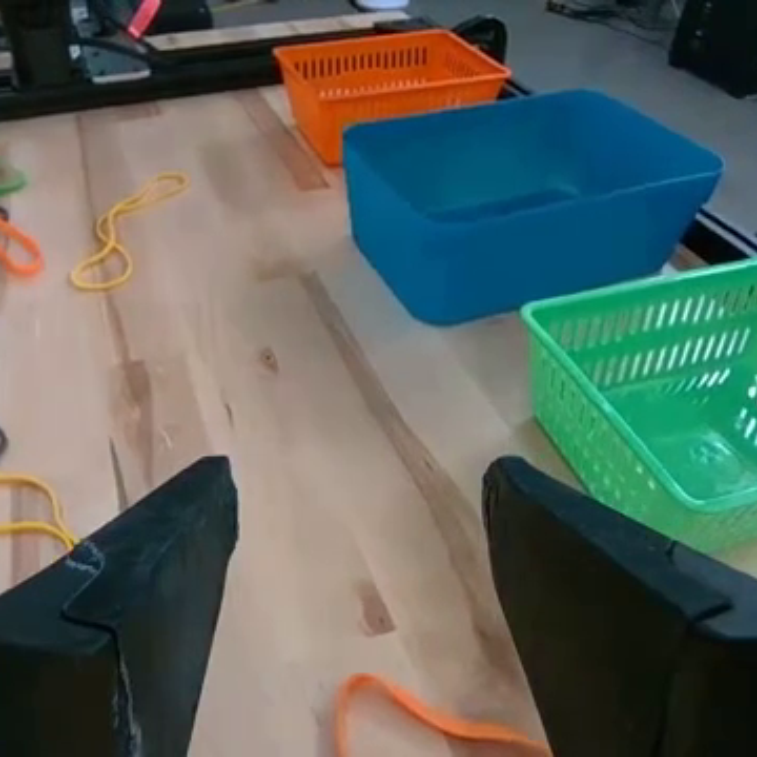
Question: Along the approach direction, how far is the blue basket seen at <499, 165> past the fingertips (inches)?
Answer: 14.8 in.

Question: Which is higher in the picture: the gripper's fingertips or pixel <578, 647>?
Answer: The gripper's fingertips.

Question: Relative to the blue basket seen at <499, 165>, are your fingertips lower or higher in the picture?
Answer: Lower.

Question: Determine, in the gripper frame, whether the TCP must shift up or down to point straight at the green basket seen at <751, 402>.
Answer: Down.

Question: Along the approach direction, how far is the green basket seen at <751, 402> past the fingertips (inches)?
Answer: 7.8 in.

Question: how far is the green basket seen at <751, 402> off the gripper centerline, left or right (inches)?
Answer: Right by 7.8 in.

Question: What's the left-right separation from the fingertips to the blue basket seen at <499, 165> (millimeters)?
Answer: Right by 117 mm.

